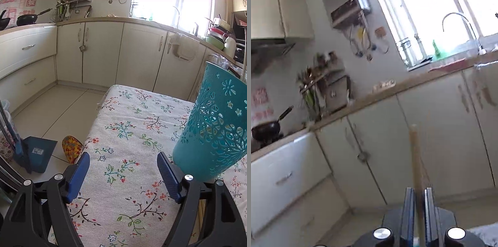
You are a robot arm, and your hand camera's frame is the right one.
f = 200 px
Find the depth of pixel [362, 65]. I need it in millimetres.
I'd estimate 1726 mm.
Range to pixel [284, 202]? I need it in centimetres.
Close to 106.5 cm.
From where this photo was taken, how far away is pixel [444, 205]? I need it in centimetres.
110.1 cm.
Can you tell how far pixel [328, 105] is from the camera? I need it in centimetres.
180.5 cm, roughly.
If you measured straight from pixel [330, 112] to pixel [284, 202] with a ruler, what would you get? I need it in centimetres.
I'd say 88.3 cm.
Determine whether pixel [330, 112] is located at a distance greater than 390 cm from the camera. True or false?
false
